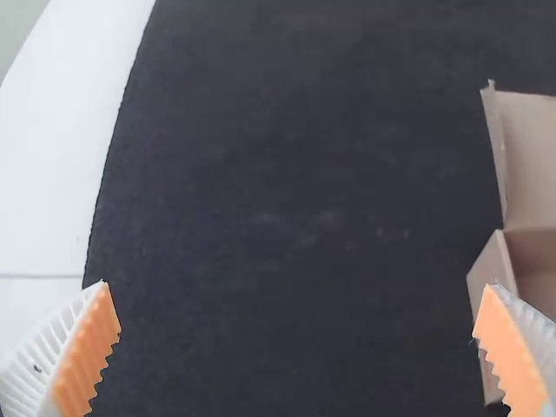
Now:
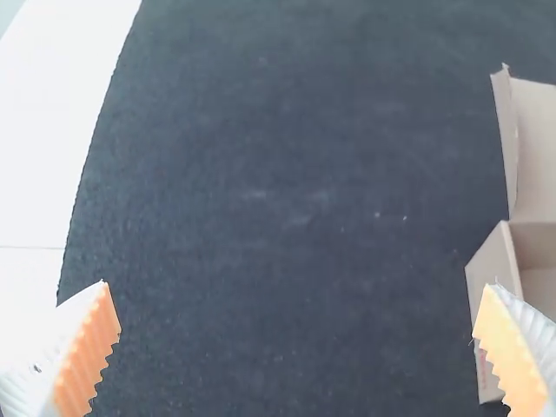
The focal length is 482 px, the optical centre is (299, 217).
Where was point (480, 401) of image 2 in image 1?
[486, 403]
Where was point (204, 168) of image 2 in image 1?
[213, 195]
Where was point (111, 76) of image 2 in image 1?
[119, 109]
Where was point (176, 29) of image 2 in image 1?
[179, 61]
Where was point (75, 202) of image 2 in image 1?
[91, 233]
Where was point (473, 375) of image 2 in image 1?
[478, 378]
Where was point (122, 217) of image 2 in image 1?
[137, 244]
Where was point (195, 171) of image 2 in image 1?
[205, 198]
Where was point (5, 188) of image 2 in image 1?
[21, 219]
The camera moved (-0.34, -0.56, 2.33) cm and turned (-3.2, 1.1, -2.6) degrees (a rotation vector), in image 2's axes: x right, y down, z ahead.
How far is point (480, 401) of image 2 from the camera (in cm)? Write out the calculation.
Match in image 1: (486, 403)
Lens distortion: too large to triangulate
Depth ≈ 34.7 cm
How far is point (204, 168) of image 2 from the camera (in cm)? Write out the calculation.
Match in image 1: (213, 195)
Lens distortion: small
With the camera's turn undone = (213, 195) rotated by (3.2, -1.1, 2.6) degrees = (205, 164)
Shift in y = 164 - 168 = -4 px, too small to triangulate
Depth ≈ 44.8 cm
